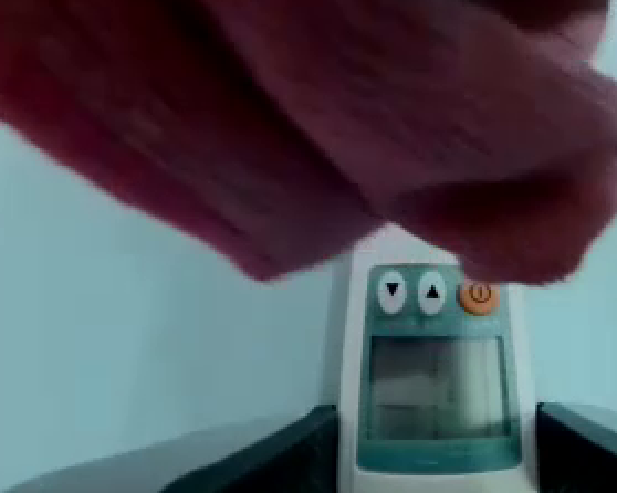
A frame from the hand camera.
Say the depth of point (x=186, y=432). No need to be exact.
4 in
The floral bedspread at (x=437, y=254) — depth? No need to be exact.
I don't see the floral bedspread anywhere in the frame.
